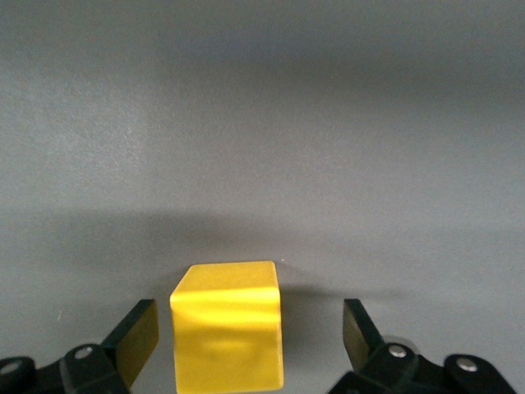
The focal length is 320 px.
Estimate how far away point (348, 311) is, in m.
0.139
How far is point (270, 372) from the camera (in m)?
0.138
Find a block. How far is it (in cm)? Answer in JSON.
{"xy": [230, 329], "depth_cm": 13.5}
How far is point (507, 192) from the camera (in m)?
0.191
